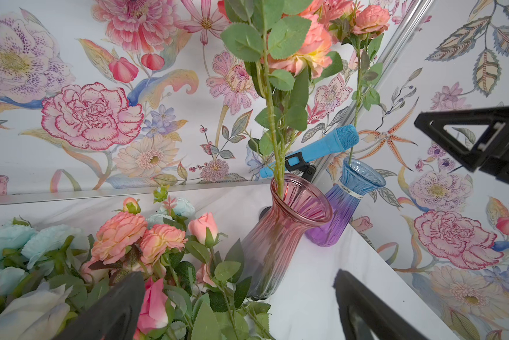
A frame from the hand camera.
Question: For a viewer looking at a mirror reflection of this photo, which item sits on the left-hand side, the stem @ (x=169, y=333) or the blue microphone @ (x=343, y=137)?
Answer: the blue microphone

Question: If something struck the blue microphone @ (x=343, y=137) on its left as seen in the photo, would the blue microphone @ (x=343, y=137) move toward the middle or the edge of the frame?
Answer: the edge

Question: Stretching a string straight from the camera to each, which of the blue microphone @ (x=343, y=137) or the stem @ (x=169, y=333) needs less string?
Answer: the stem

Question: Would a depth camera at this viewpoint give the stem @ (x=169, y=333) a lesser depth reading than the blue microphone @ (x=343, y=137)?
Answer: yes

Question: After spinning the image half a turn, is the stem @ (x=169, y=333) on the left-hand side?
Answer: no

